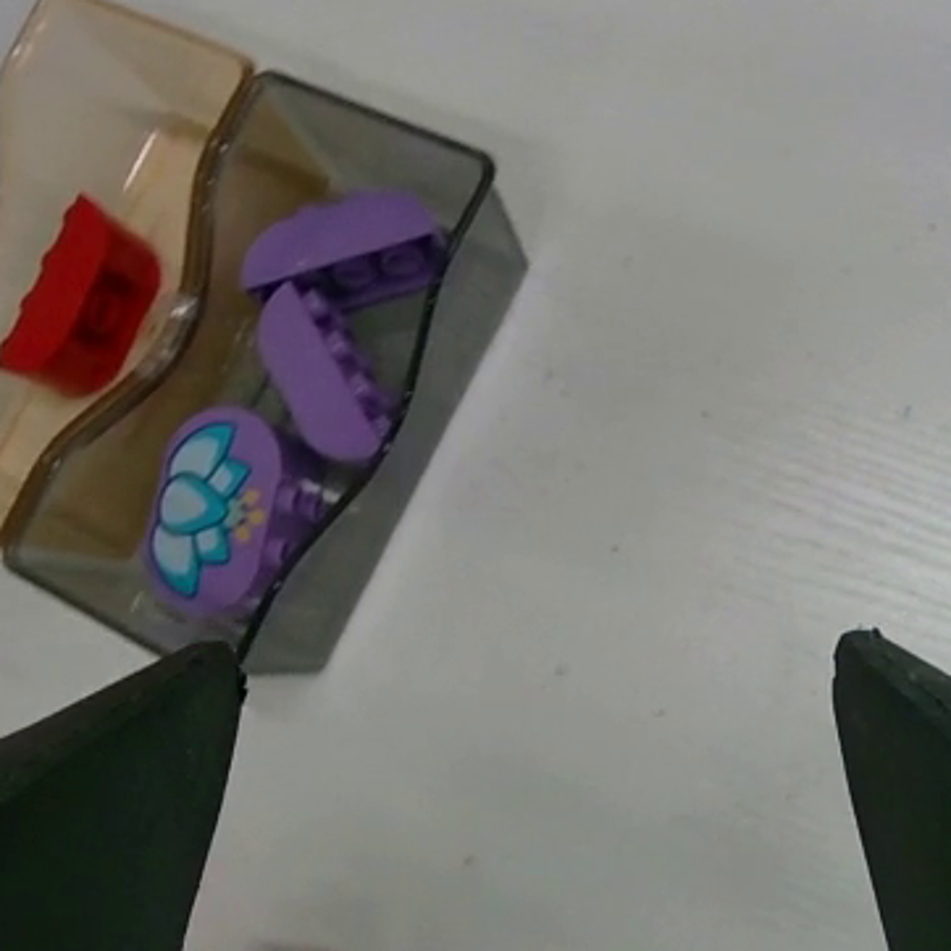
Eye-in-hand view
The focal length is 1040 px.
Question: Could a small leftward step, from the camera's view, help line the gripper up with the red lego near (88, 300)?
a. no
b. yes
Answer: b

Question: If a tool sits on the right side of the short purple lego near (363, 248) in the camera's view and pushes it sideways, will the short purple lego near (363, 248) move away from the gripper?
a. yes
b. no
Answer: a

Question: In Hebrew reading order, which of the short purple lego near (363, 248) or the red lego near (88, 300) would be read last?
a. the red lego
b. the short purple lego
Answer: a

